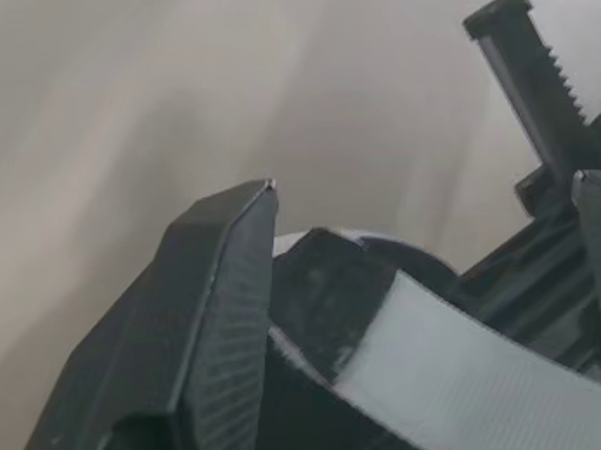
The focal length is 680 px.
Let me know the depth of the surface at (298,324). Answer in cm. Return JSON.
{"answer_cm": 11.5}
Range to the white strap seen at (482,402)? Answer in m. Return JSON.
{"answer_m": 0.108}
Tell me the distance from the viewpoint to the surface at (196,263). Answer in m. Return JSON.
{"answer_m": 0.074}
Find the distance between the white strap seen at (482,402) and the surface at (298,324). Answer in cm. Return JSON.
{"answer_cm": 3.2}
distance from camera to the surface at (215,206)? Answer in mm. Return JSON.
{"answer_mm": 89}
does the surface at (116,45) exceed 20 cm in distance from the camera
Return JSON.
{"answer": false}
